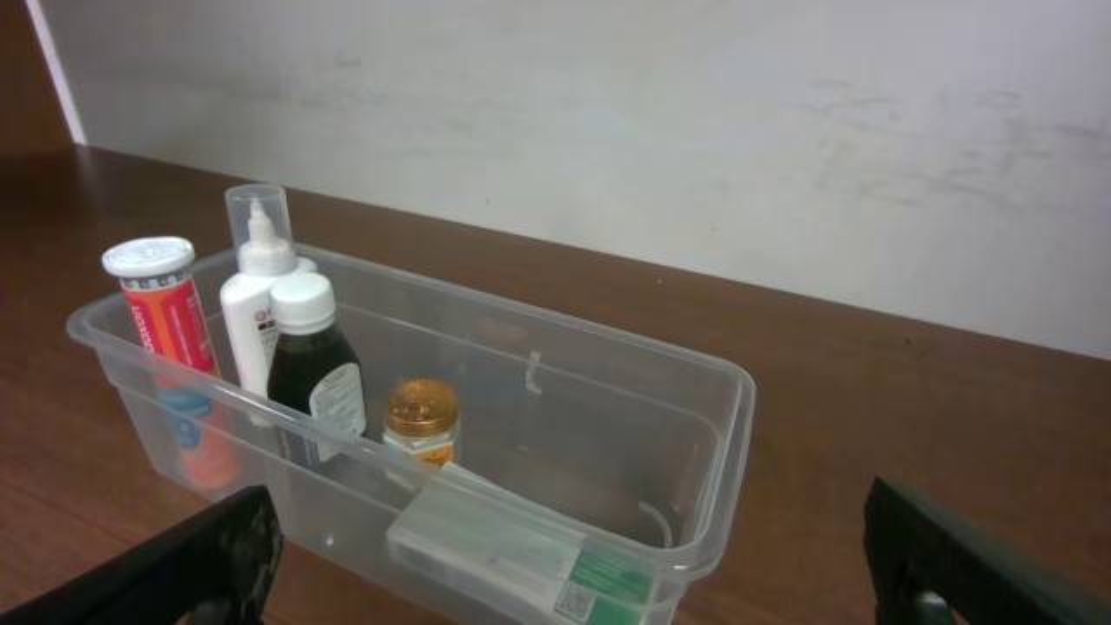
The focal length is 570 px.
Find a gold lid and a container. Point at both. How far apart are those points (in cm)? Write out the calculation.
Gold lid: at (422, 415), depth ≈ 31.4 cm
Container: at (608, 424), depth ≈ 30.8 cm
Gap across the image ≈ 10.3 cm
Depth gap = 31.4 - 30.8 = 0.6 cm
Total distance = √(gap across the image² + depth gap²) = √(10.3² + 0.6²) = 10.3 cm
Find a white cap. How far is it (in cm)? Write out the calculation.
Position in the image: (302, 297)
Edges: (303, 273), (303, 334)
Apparent size = 334 - 273 = 61 px
Physical size ≈ 3.1 cm
Depth = focal length · physical size / apparent size = 570 · 3.1 / 61 = 29.0 cm
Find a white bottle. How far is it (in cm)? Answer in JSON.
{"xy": [268, 259], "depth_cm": 31.3}
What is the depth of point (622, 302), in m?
0.547
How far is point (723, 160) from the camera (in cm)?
56.4
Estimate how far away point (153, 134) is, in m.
0.828
